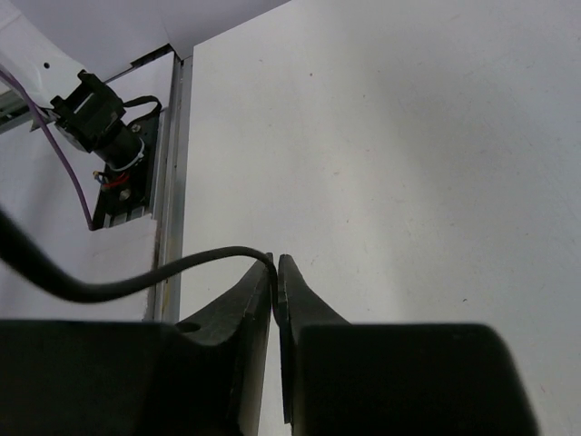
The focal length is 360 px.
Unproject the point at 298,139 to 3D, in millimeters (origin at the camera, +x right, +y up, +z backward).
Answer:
(10, 108, -460)

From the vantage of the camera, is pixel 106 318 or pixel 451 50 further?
pixel 451 50

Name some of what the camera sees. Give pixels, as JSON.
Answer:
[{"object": "cord", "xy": [195, 260]}]

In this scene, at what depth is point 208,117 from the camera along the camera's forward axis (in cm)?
56.1

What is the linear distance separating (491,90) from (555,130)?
3.32 inches

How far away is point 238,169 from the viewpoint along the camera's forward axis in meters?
0.472

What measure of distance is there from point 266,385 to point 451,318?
24.4 cm

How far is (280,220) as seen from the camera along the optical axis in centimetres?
40.1

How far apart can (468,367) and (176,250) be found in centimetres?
43.8

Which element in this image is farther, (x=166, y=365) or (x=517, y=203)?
(x=517, y=203)

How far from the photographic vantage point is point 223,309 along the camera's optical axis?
0.288ft

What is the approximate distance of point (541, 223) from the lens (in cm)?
29.8

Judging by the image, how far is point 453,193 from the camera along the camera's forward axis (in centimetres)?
34.3

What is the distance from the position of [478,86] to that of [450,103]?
0.036 metres

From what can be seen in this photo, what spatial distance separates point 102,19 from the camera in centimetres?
68.4

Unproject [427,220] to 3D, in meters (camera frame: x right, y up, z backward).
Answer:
(0.130, 0.003, -0.338)

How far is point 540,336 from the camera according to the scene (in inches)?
10.15

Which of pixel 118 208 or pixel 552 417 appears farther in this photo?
pixel 118 208
